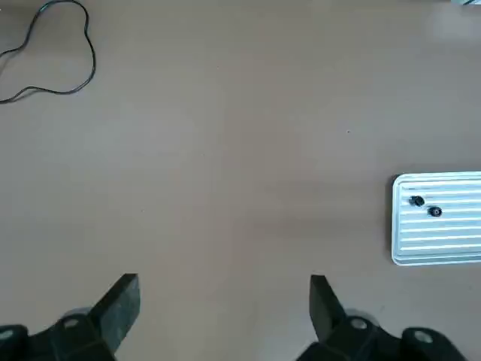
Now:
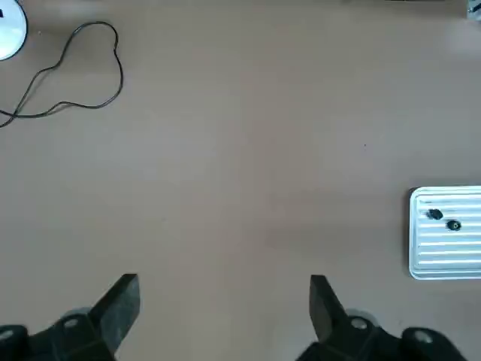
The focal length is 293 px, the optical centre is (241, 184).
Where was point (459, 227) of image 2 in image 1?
[440, 213]
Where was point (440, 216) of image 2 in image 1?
[422, 202]
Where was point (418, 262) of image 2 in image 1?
[400, 248]
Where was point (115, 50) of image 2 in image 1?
[86, 31]
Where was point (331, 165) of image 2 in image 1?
[313, 153]
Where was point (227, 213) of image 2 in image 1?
[208, 203]
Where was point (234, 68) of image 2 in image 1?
[213, 51]
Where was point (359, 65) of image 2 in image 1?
[342, 50]
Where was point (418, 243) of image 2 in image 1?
[401, 230]
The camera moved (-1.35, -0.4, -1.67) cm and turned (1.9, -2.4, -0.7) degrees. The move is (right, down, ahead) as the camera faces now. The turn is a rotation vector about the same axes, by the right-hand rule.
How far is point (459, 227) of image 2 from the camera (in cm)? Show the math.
In image 1: (440, 213)
Lens distortion: small
Without the rotation = (440, 213) rotated by (-1.9, 2.4, 0.7) degrees = (459, 226)
Disparity in y = 226 - 227 = -1 px, too small to triangulate
Estimated depth ≈ 61.2 cm
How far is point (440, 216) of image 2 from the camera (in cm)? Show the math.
In image 1: (422, 202)
Lens distortion: small
Without the rotation = (422, 202) rotated by (-1.9, 2.4, 0.7) degrees = (440, 215)
Disparity in y = 215 - 216 = -1 px, too small to triangulate
Estimated depth ≈ 60.8 cm
